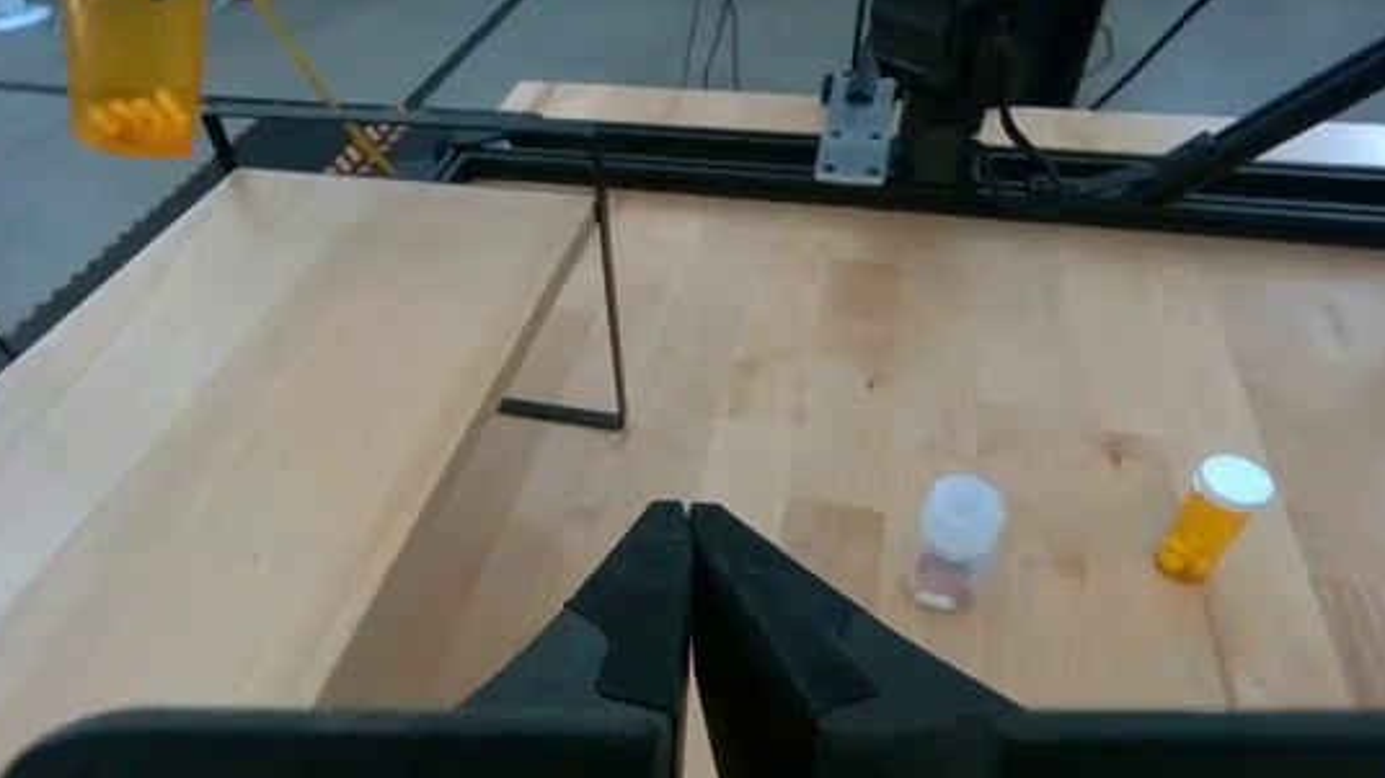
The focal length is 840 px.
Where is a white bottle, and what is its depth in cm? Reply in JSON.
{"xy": [962, 513], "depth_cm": 34.8}
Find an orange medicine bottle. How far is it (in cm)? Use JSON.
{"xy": [1233, 489], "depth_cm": 33.9}
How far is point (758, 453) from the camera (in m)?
0.453
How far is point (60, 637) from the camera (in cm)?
23.0
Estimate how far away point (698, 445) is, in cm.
46.0
